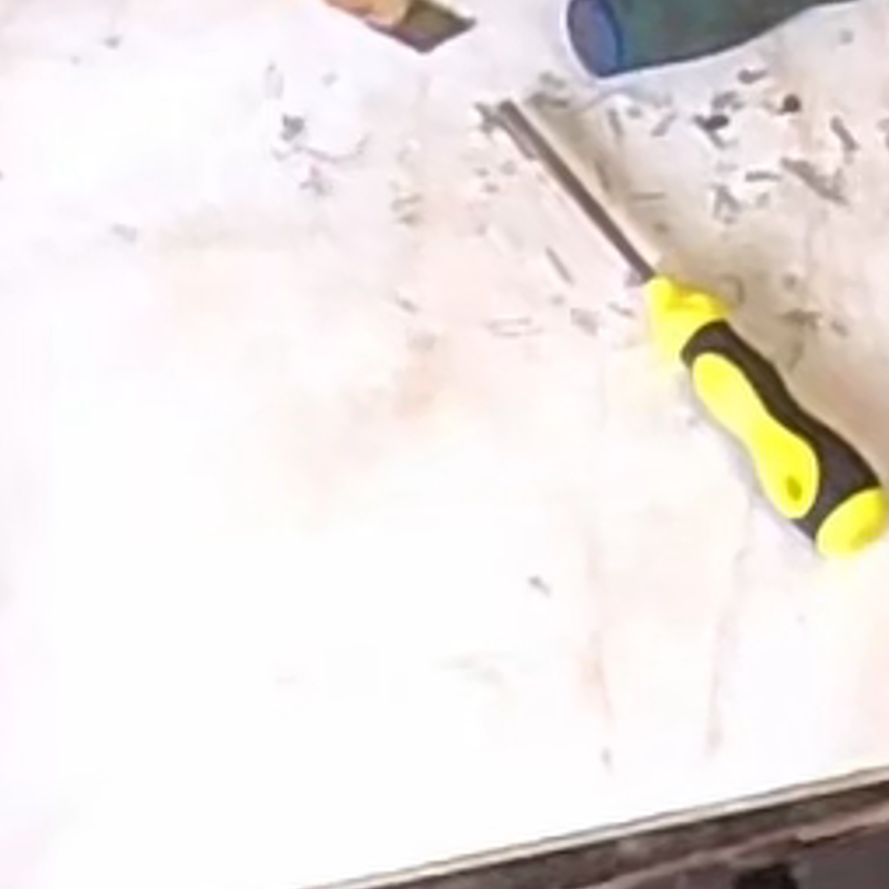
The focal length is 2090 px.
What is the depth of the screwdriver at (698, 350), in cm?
52.8
